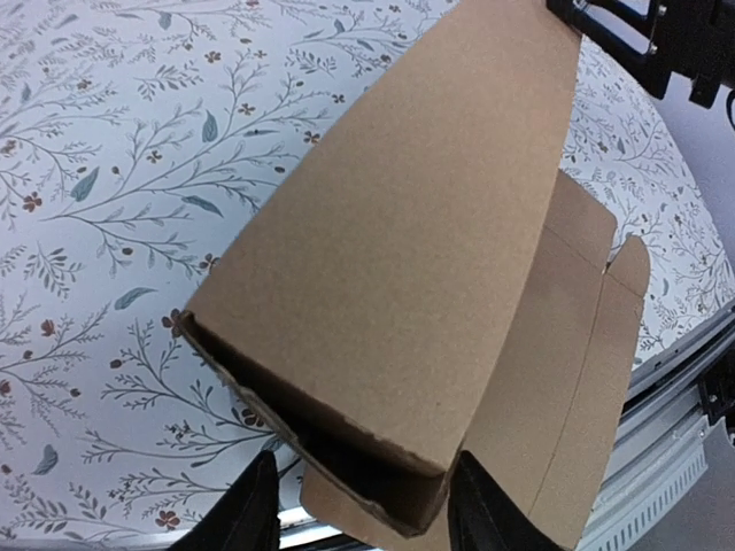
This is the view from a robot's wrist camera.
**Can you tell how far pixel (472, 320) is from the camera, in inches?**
About 3.3 inches.

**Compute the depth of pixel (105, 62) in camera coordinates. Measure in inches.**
11.2 inches.

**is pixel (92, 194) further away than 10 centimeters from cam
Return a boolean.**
True

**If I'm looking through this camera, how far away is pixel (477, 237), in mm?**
92 millimeters.

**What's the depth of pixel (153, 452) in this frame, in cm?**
Somewhere near 20.1 centimeters.

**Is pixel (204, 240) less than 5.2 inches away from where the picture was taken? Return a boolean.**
False

